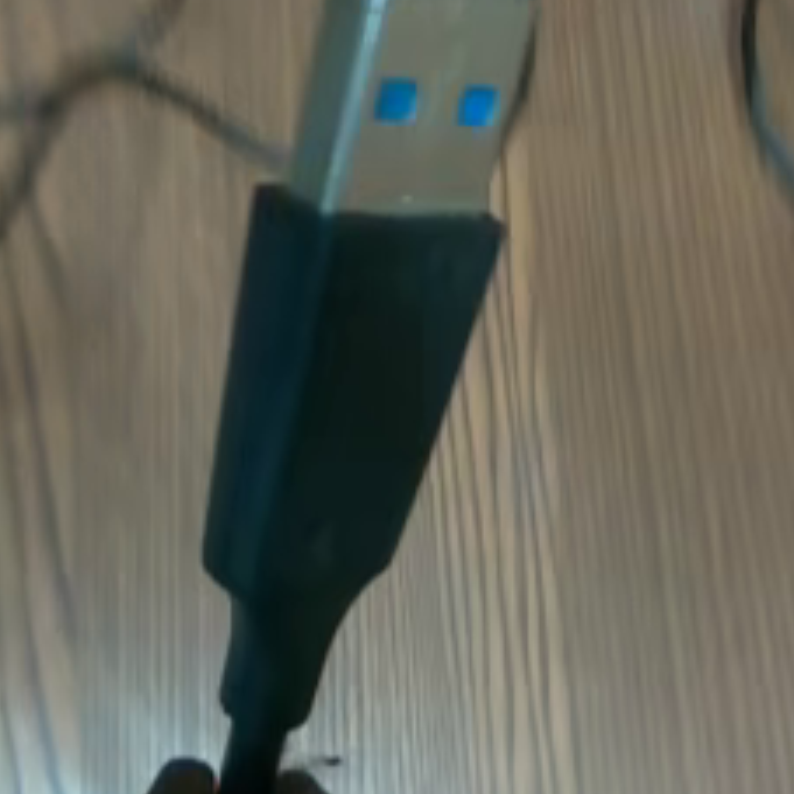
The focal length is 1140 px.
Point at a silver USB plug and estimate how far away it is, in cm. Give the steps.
Location: (424, 36)
Edge pixels: (308, 77), (503, 117)
Size in the image = sqrt((503 - 308)^2 + (117 - 77)^2) = 199 px
True size ≈ 1.4 cm
Distance = focal length * true size / size in the image = 1140 * 1.4 / 199 = 8.0 cm
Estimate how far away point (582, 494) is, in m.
0.392
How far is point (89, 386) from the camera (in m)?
0.362
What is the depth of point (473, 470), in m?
0.385
